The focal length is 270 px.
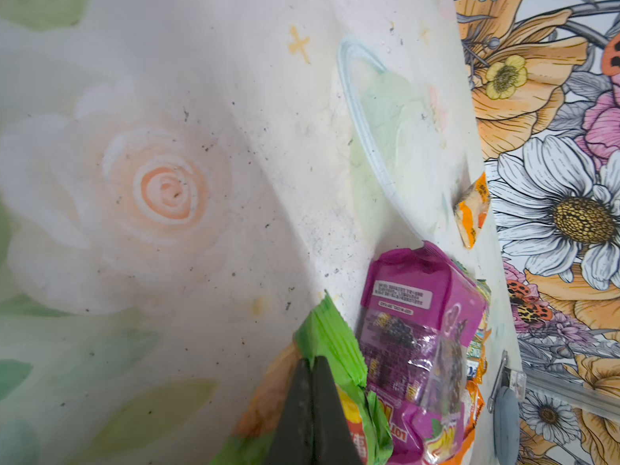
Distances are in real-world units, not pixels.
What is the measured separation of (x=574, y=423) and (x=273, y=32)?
110.3cm

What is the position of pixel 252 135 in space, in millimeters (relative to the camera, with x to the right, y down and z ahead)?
(-36, -57, 165)

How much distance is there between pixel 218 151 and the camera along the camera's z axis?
15.1 centimetres

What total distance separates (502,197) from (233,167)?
591 millimetres

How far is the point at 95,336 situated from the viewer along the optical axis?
0.12 meters

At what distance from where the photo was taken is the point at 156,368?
135 mm

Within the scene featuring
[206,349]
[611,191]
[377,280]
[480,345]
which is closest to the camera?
[206,349]

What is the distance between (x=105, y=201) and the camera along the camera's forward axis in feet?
0.39

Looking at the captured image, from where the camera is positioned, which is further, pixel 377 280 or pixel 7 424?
pixel 377 280

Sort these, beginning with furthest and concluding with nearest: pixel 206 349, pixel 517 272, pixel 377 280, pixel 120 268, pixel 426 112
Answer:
pixel 517 272 > pixel 426 112 > pixel 377 280 > pixel 206 349 > pixel 120 268

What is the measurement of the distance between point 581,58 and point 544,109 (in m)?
0.07

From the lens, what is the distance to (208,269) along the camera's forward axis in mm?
150

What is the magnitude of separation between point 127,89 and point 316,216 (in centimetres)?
13.1

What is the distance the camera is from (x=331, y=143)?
0.693 ft

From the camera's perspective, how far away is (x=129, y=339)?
0.13m

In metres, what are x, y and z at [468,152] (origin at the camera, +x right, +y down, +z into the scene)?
(0.259, -0.122, 0.426)

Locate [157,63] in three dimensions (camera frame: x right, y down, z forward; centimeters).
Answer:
(-7.5, -7.8, 12.9)

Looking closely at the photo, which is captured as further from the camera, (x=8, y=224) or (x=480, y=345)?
(x=480, y=345)

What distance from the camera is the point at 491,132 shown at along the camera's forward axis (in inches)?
19.01

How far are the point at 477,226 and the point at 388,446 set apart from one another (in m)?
0.38

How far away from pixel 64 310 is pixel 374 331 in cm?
19.6

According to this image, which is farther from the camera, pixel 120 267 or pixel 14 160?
pixel 120 267

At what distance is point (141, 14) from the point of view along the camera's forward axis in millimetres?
123
